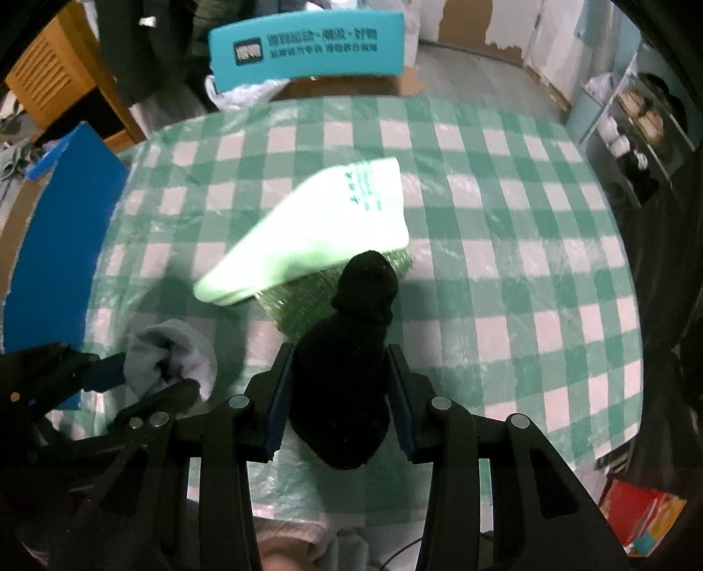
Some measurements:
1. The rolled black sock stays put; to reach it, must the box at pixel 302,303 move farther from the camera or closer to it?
closer
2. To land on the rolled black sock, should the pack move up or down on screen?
down
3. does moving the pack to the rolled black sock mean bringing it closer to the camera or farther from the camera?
closer
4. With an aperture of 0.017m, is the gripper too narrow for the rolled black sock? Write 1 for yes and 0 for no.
1
